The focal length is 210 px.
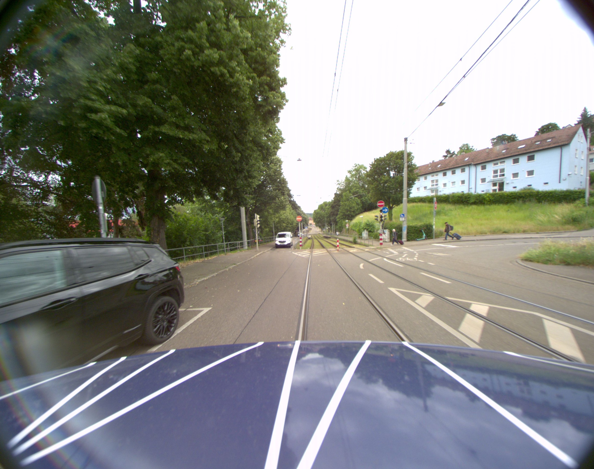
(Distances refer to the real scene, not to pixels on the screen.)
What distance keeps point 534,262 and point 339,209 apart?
63.6 metres

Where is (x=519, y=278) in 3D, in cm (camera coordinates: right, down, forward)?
(719, 134, 678)

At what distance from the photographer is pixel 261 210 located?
89.3ft

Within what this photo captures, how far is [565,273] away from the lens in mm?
7035

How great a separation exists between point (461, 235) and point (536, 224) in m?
8.02

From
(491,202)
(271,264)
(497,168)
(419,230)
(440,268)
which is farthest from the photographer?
(497,168)

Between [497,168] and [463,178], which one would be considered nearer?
[497,168]

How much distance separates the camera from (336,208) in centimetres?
7145

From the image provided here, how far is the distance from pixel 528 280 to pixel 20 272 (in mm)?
10682

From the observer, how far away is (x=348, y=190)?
231 feet

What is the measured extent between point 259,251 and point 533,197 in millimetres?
38582

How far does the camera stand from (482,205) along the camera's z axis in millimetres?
33522

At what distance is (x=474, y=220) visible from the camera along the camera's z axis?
2686 centimetres

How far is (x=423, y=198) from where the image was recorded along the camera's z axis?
157 feet

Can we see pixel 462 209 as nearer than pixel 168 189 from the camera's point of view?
No

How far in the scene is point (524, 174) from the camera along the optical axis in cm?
3876

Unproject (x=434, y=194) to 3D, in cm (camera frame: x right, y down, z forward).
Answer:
(3546, -1110, 5438)

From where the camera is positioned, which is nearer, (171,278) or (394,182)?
(171,278)

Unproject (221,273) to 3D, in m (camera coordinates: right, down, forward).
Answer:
(-3.57, 1.68, 9.68)

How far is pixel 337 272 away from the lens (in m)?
8.65

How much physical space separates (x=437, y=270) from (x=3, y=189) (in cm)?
1779

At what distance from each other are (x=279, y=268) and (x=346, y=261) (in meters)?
4.01

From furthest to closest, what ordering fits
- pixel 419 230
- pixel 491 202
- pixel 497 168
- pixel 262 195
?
pixel 497 168, pixel 491 202, pixel 262 195, pixel 419 230
